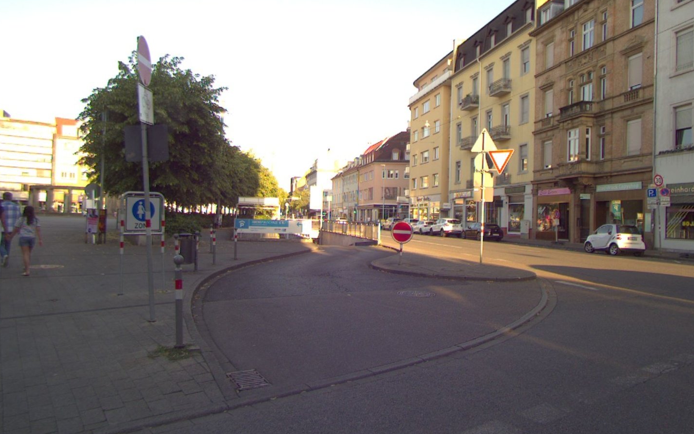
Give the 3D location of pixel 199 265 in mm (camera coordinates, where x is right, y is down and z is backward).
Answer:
(-3783, 1202, -12201)

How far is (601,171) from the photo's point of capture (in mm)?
30467

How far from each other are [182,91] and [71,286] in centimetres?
1120

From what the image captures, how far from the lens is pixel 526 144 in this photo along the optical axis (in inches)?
1532

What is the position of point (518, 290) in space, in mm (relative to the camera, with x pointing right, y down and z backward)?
(3690, 1523, -10406)

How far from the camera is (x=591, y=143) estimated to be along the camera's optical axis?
3164 centimetres

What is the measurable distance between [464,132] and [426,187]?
455 inches

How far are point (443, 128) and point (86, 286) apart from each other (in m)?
51.6

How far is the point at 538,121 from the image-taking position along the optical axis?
37.4 m

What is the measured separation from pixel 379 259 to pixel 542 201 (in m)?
28.0

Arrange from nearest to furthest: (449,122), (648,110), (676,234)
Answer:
(676,234) → (648,110) → (449,122)

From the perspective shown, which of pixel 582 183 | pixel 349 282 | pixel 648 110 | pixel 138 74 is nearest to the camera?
pixel 138 74

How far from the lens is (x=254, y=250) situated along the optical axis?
676 inches

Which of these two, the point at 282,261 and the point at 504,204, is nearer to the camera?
the point at 282,261

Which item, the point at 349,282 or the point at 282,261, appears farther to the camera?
the point at 282,261

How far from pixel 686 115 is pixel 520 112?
1582cm

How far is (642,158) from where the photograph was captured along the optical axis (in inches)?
1090

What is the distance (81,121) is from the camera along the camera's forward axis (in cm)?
1920

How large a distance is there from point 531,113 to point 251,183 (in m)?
28.1

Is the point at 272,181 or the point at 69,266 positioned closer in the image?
the point at 69,266

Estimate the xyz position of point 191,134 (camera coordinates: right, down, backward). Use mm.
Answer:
(-5988, -3026, -18135)

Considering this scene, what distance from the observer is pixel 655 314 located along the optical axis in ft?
25.8

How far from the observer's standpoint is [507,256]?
60.6 ft
